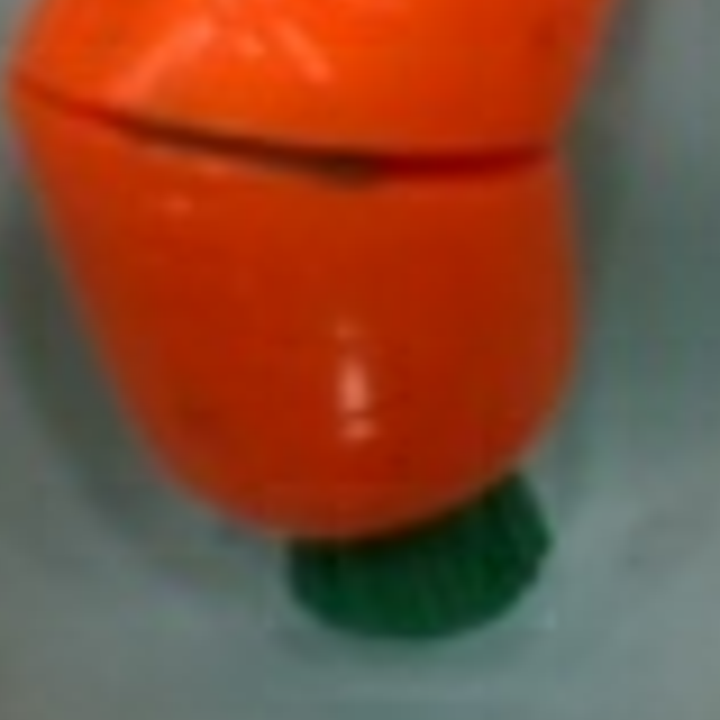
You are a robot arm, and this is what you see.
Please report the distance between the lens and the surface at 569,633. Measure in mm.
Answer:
119 millimeters.
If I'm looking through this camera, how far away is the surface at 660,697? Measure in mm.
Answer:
113 millimeters.
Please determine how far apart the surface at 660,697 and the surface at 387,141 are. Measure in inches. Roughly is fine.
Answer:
2 inches.
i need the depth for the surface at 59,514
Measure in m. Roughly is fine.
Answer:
0.11 meters.
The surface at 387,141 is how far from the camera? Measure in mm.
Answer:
78 millimeters.
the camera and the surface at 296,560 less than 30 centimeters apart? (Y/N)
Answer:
Y.
